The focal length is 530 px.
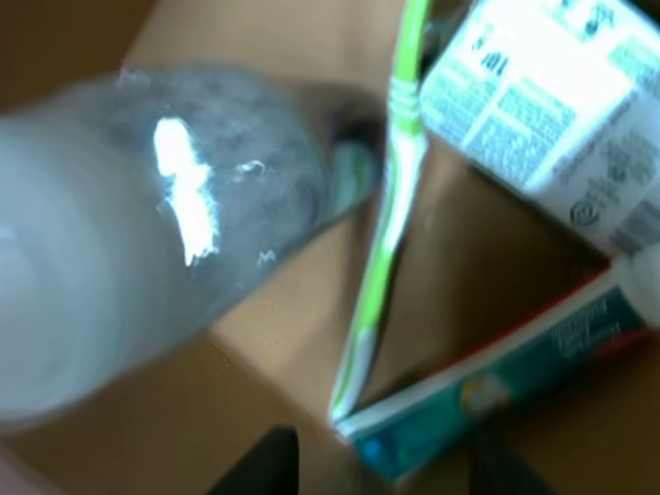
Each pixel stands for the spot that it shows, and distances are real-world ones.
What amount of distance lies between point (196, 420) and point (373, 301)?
7.0cm

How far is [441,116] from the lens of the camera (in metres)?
0.141

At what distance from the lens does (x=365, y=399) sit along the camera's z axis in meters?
0.202

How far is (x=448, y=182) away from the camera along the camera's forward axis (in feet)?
0.566

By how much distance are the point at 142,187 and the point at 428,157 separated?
11.5cm

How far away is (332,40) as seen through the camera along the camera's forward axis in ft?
0.566

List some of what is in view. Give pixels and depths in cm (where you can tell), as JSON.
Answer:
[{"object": "brown floor", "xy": [263, 350], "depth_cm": 20.9}, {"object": "green toothbrush", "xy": [387, 211], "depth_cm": 16.8}, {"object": "white printed packet", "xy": [597, 107], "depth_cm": 13.0}, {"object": "clear bottle", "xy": [61, 252]}, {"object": "toothpaste tube", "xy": [543, 350], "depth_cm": 15.4}]

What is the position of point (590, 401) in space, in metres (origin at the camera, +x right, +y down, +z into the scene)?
(0.073, 0.043, 0.140)

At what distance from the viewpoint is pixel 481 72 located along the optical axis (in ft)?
0.444

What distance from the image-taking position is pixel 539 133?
5.34 inches

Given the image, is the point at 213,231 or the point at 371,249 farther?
the point at 371,249

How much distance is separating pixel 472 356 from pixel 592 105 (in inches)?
3.49

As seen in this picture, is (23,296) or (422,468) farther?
(422,468)

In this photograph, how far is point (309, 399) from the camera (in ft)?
0.687

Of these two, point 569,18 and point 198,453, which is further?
point 198,453

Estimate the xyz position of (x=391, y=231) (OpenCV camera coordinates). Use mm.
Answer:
(20, -5, 170)

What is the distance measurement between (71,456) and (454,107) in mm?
135

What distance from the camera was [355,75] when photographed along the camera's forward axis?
17.3 centimetres
